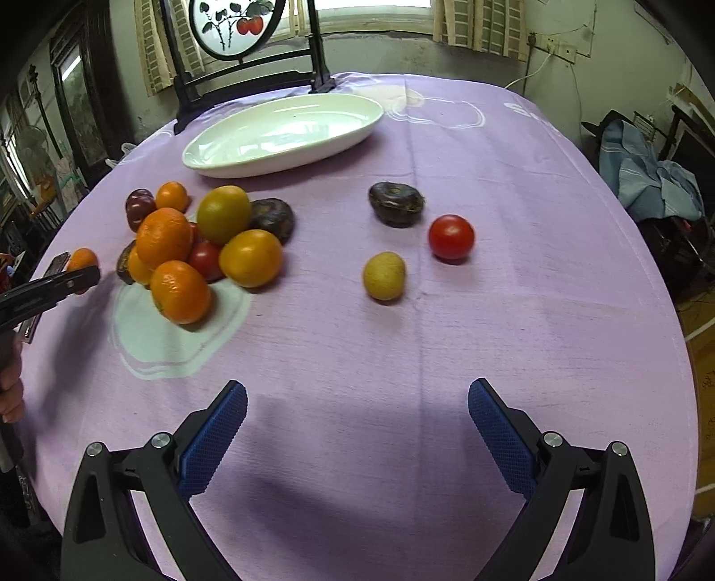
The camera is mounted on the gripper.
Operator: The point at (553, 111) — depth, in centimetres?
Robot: 71.8 centimetres
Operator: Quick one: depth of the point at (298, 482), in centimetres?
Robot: 10.6 centimetres
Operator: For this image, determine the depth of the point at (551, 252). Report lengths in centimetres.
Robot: 16.7 centimetres
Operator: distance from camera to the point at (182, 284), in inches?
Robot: 5.3 inches
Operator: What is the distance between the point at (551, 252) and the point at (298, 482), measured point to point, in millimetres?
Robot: 219 millimetres
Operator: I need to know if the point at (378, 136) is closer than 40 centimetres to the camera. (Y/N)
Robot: Y
